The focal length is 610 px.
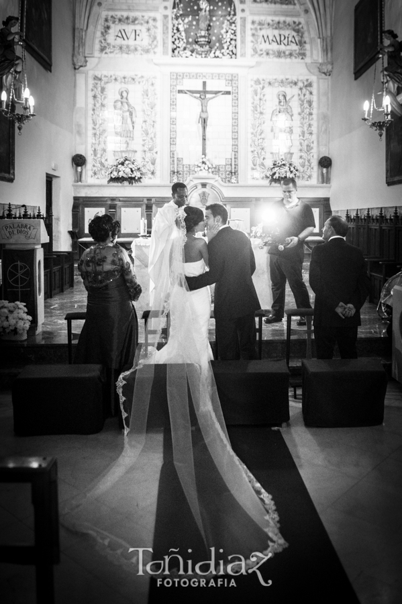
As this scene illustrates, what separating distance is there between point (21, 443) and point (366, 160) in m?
8.64

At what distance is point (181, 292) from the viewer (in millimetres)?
4602

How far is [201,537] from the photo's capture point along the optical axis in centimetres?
306

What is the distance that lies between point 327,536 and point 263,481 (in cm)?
75

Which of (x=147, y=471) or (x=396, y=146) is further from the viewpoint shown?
(x=396, y=146)

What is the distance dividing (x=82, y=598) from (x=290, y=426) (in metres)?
2.53

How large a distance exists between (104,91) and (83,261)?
9680mm

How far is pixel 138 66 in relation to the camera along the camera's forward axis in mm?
13477

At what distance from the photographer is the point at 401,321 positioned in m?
5.86

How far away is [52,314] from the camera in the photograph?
7.98m

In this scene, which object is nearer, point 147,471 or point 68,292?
point 147,471

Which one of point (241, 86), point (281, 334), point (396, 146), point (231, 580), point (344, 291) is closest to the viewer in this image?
point (231, 580)

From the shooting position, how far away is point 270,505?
3.39 metres

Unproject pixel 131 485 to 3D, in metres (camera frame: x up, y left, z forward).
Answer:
(-1.11, 0.42, 3.71)

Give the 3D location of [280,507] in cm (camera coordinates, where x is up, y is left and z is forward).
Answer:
(-114, -44, 340)

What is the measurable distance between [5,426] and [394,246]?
6.31 meters

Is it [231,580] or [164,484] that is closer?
[231,580]

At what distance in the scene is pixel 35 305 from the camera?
6852 millimetres

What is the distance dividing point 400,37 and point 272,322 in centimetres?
501

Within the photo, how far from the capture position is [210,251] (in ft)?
16.4

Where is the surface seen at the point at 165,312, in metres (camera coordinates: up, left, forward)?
(-0.08, 0.27, 4.63)

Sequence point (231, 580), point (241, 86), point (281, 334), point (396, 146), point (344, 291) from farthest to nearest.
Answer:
point (241, 86)
point (396, 146)
point (281, 334)
point (344, 291)
point (231, 580)

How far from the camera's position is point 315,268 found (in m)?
5.27
